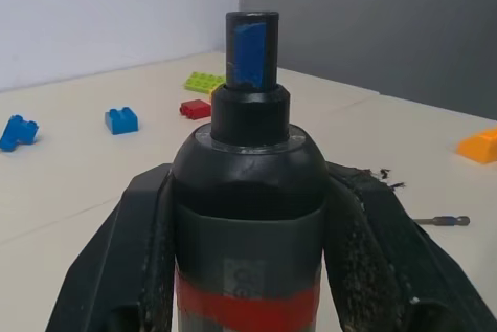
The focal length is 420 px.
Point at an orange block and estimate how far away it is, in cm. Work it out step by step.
Pixel: (487, 147)
Edges: (480, 133), (488, 162)
Span in pixels = √((488 - 480)² + (162 - 133)²) = 30 px
True span ≈ 3.2 cm
Depth = focal length · true span / span in pixels = 420 · 3.2 / 30 = 44.8 cm
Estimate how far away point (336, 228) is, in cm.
8.1
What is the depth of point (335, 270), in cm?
8.2
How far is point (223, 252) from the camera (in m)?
0.080
